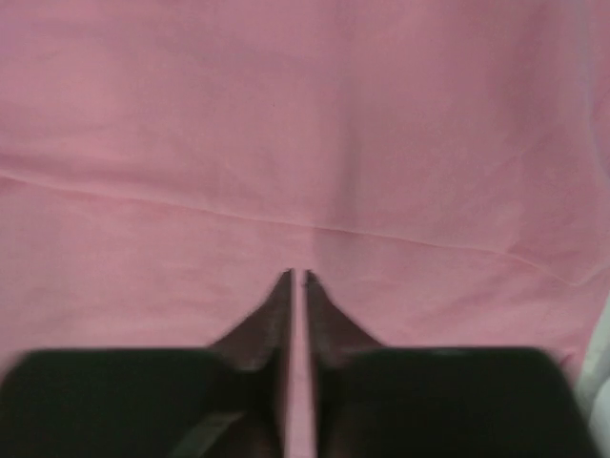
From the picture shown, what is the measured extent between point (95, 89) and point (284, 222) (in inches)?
3.92

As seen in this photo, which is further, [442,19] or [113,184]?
[113,184]

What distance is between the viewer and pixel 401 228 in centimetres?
17.6

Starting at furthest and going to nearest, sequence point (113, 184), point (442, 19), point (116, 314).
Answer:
point (116, 314) > point (113, 184) > point (442, 19)

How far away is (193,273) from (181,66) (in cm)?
9.4

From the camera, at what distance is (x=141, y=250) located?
180 millimetres

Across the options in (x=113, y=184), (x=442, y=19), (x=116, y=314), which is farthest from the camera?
(x=116, y=314)

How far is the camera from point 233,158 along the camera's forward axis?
16.6 cm

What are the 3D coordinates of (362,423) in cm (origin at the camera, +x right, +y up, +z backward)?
(0.5, -1.6, -3.1)

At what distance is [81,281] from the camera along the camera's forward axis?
18.5 centimetres

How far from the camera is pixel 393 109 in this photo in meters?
0.160

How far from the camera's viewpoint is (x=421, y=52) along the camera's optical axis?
6.04 inches

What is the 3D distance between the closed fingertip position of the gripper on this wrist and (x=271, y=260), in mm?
36

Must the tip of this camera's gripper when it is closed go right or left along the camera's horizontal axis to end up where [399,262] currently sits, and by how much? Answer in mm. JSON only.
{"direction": "right", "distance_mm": 49}

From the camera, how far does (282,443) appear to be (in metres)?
0.073

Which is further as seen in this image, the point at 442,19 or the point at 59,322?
the point at 59,322

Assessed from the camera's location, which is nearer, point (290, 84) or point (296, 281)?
point (290, 84)

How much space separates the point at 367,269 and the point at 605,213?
11.5 cm

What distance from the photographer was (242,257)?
0.181m

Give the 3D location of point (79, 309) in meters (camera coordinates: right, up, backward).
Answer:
(-0.115, -0.041, -0.190)

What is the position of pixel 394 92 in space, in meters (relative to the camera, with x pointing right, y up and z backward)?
(0.039, 0.059, -0.158)

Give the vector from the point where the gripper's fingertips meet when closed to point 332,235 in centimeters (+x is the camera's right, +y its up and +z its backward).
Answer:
(1.6, 1.8, -2.8)

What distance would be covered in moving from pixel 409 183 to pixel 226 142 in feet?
0.277

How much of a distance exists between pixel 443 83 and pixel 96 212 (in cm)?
16.6

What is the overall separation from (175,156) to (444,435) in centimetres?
16.1

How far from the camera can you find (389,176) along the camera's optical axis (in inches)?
6.65

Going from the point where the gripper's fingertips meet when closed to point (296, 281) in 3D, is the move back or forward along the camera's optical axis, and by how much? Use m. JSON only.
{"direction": "forward", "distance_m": 0.036}
